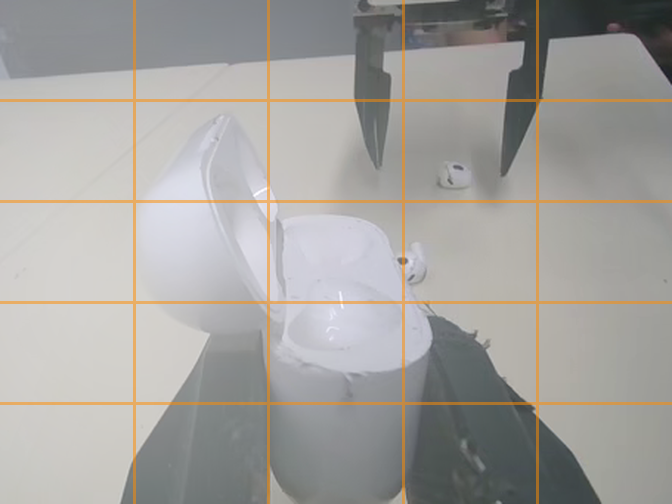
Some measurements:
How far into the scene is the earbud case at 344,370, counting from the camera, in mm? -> 64
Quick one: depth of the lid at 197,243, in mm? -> 65
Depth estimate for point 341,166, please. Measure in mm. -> 378
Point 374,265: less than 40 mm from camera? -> No.
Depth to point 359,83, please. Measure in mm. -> 314
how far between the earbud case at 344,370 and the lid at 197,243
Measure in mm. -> 22
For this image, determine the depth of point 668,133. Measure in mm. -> 383
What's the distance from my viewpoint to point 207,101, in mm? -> 552
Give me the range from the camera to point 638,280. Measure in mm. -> 263
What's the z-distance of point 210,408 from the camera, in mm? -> 63
